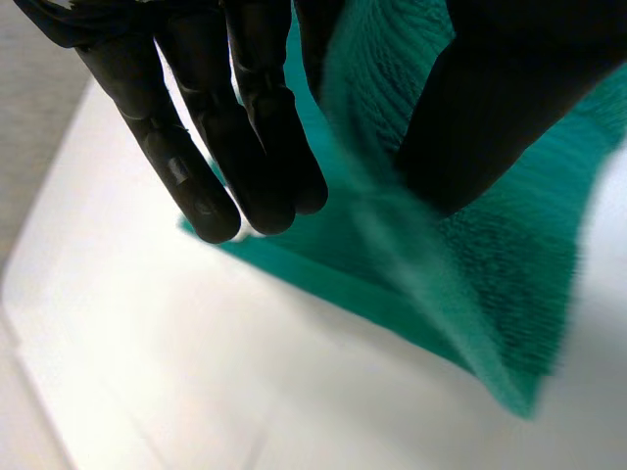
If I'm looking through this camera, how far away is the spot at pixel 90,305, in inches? 15.5 in
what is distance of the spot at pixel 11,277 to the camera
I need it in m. 0.540 m
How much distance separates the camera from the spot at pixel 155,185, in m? 0.382 m
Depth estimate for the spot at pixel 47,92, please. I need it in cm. 53.6 cm
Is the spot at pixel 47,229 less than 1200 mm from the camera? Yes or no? yes
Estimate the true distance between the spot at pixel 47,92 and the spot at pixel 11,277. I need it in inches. 10.5 in
